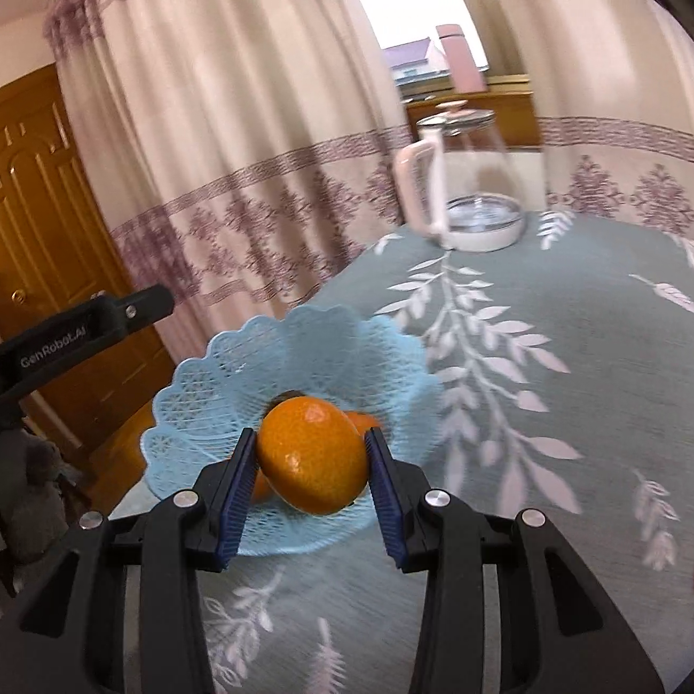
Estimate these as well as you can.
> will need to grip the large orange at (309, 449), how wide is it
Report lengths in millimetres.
35
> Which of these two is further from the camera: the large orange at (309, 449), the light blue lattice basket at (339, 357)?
light blue lattice basket
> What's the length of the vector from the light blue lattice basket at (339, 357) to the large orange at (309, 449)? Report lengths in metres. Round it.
0.19
